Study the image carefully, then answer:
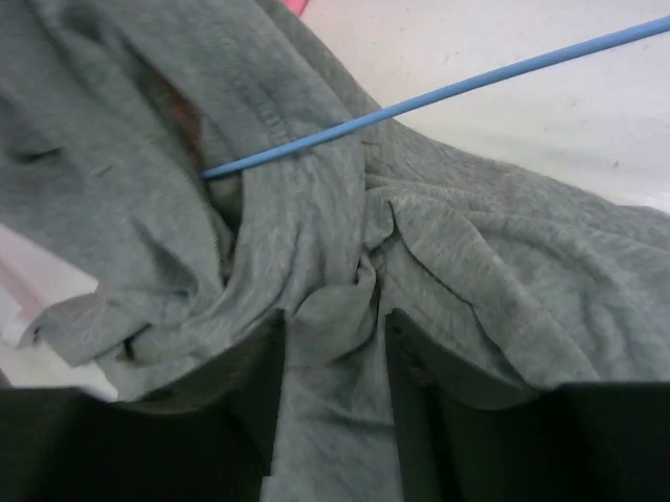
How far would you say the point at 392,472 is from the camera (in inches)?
7.54

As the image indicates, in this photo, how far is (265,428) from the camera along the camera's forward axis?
10.5cm

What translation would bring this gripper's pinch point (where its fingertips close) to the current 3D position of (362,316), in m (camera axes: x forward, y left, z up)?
(0.023, -0.011, -0.003)

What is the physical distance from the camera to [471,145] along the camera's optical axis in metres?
0.23

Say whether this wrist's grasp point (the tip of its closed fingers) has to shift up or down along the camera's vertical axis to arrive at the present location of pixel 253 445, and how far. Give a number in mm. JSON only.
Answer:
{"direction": "down", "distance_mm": 20}

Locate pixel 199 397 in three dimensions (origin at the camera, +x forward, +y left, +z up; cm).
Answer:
(7.2, 2.5, -2.5)

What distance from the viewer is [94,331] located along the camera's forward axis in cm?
30.0

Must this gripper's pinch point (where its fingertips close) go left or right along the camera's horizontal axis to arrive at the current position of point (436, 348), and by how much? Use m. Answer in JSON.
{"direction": "right", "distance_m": 0.026}

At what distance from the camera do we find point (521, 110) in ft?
0.74

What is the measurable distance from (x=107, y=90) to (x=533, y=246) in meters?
0.16

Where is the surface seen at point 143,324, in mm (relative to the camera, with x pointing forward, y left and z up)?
(287, 137, -50)

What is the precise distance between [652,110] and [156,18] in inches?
8.73

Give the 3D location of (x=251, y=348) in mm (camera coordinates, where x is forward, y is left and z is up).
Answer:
(104, 22, -24)

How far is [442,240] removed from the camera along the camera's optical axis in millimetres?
160

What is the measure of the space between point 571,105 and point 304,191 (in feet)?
0.51

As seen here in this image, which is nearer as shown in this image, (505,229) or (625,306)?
(625,306)

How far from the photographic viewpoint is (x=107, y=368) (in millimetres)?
303

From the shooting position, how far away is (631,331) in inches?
5.41

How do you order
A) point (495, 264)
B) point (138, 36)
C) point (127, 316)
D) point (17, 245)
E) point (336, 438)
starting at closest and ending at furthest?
point (138, 36)
point (495, 264)
point (336, 438)
point (127, 316)
point (17, 245)

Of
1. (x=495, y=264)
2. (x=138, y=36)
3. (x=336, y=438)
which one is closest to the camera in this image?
(x=138, y=36)

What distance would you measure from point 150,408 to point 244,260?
115mm

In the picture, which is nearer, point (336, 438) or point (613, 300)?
point (613, 300)

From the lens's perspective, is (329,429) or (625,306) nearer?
(625,306)

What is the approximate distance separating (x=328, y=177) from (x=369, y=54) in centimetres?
16.4

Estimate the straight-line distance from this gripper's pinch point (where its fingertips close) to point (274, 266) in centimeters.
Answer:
3.8

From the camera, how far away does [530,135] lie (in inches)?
8.70

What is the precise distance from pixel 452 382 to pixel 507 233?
9.6 centimetres
